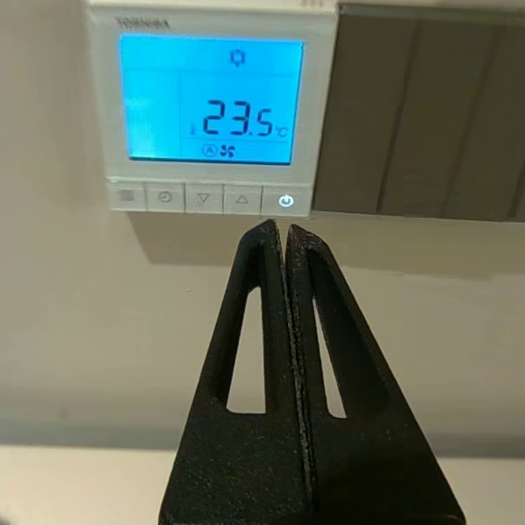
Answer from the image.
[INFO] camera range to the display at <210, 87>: 21 centimetres
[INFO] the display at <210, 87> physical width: 6 centimetres
